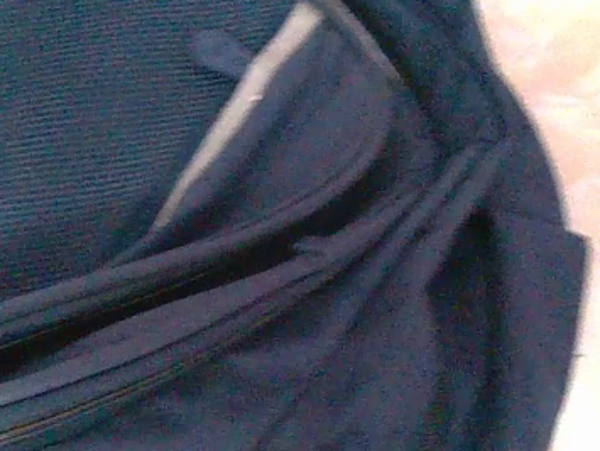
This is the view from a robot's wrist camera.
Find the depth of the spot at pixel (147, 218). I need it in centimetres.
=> Approximately 21.6 centimeters.
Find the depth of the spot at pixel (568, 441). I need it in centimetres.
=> Approximately 25.6 centimeters.
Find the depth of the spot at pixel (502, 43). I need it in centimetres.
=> Approximately 30.4 centimeters.
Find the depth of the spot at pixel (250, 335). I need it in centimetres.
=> Approximately 17.9 centimeters.
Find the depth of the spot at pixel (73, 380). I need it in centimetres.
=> Approximately 15.3 centimeters.
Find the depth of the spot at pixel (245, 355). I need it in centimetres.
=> Approximately 17.9 centimeters.
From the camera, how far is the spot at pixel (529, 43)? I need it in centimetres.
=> Approximately 30.3 centimeters.
